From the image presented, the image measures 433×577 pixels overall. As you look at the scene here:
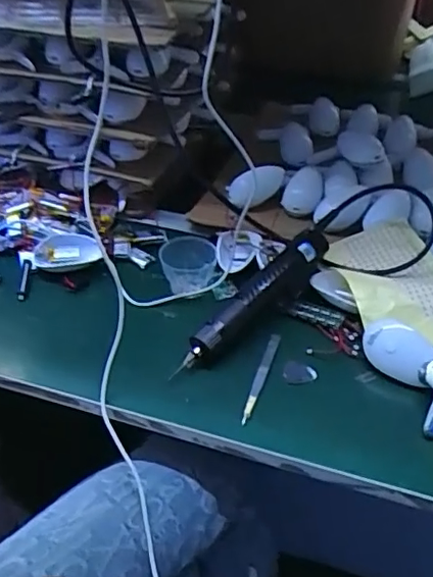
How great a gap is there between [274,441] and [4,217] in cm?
43.9

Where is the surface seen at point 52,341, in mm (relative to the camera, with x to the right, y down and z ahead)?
(-173, 56, 597)

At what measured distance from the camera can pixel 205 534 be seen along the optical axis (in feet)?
1.719

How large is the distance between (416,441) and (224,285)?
26.4cm

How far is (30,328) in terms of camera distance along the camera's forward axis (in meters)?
0.618

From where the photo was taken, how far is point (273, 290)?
1.968 feet

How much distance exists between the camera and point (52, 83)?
27.87 inches

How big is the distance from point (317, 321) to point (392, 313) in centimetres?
7.8

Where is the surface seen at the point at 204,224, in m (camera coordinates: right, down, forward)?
(-0.015, -0.082, 0.743)

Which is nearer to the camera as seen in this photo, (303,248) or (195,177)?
(303,248)

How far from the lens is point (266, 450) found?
49.1 cm

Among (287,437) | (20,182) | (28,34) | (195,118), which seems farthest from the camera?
(195,118)

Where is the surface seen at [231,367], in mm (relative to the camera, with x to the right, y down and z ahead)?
(15, 79, 563)

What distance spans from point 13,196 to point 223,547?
0.507m

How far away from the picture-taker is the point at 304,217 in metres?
0.748

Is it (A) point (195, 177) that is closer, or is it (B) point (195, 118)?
(A) point (195, 177)

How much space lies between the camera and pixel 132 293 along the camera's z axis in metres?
0.639

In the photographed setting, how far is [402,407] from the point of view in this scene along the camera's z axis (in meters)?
0.534

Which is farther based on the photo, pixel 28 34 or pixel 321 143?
pixel 321 143

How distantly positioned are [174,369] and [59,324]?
0.495 feet

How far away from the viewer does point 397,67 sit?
1168 mm

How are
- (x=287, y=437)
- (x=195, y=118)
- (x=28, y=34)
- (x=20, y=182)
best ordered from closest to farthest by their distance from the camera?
(x=287, y=437) → (x=28, y=34) → (x=20, y=182) → (x=195, y=118)

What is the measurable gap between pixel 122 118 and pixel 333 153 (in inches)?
11.89
